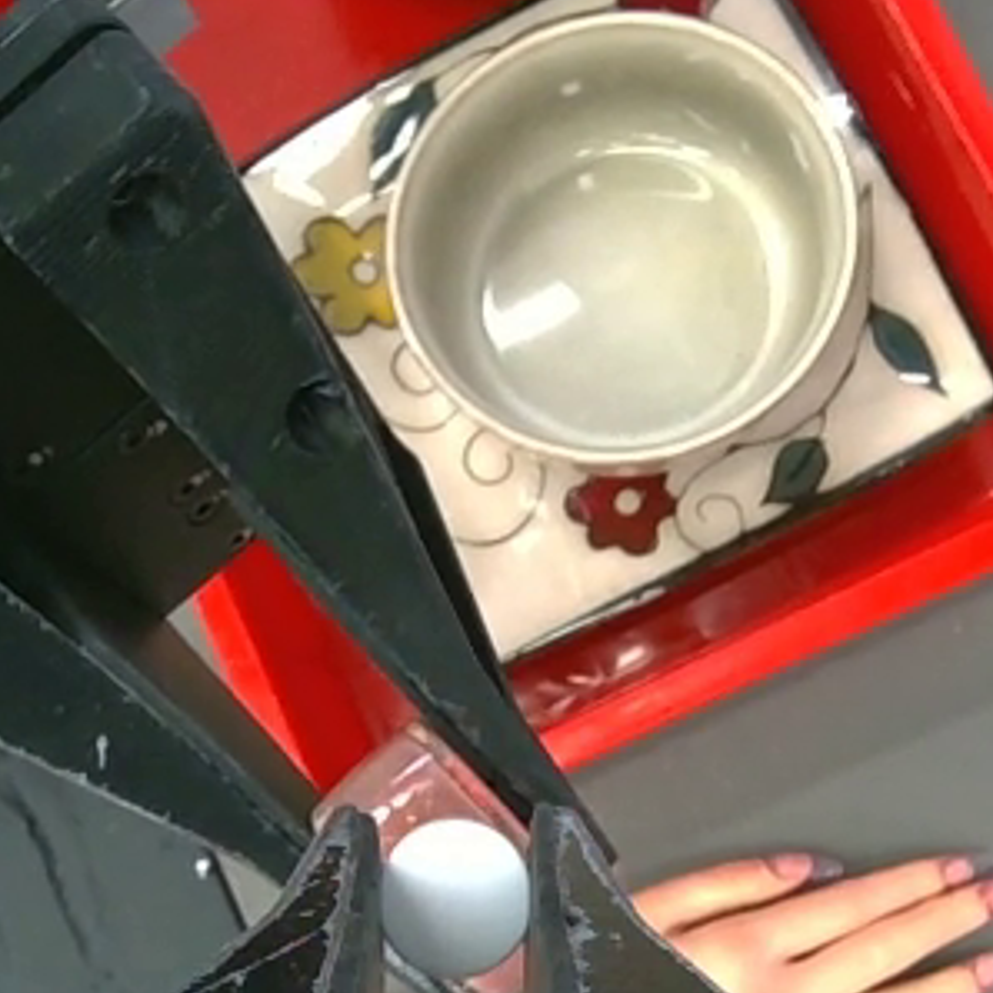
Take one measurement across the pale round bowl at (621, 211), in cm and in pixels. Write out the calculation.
Actual size ≈ 14.5 cm
Edges: (391, 243), (861, 243)
Apparent size = 861 − 391 = 470 px
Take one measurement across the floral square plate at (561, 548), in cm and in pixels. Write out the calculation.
Actual size ≈ 20.9 cm
Edges: (484, 26), (760, 532)
Apparent size = √((760 − 484)² + (532 − 26)²) = 576 px
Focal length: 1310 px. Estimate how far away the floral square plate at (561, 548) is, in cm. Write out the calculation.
Depth = focal length × actual size ÷ apparent size = 1310 × 20.9 ÷ 576 = 47.5 cm
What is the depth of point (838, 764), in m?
0.464
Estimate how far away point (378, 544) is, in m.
0.160
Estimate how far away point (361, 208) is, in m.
0.471
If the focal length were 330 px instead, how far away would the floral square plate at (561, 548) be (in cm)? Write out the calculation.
Depth = focal length × actual size ÷ apparent size = 330 × 20.9 ÷ 576 = 12.0 cm
